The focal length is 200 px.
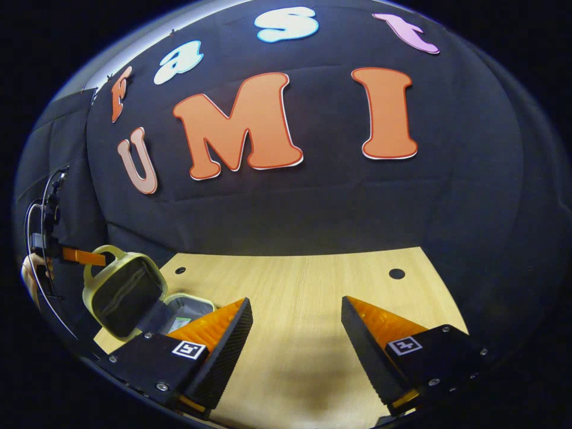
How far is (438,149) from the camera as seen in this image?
392 millimetres

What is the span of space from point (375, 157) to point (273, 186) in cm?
29.9

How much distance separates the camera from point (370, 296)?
45.1 cm

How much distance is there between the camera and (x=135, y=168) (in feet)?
1.91

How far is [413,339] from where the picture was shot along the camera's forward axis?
2.41 inches

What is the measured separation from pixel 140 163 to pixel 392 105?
86.5 cm

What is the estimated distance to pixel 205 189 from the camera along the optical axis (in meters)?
0.59

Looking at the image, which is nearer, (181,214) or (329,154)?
(329,154)

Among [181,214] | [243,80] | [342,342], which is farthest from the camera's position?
[181,214]

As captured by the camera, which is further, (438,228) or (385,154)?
(438,228)

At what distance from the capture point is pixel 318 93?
38.2 centimetres

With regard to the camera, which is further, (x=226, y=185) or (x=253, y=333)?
(x=226, y=185)

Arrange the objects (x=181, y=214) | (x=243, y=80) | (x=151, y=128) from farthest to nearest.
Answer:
(x=181, y=214), (x=151, y=128), (x=243, y=80)

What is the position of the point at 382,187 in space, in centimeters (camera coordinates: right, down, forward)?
(27.4, -8.8, 49.6)

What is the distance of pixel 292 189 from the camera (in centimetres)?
54.3

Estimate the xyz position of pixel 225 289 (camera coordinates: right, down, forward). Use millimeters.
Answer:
(-205, 285, 579)

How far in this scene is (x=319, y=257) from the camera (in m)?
0.67

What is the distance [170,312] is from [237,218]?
0.43 meters

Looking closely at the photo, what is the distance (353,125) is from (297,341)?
2.021 ft

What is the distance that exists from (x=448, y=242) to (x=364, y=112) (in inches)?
23.61

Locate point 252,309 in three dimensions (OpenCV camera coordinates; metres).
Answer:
(-0.097, 0.309, 0.485)

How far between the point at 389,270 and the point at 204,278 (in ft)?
2.16

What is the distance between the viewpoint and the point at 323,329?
0.38m
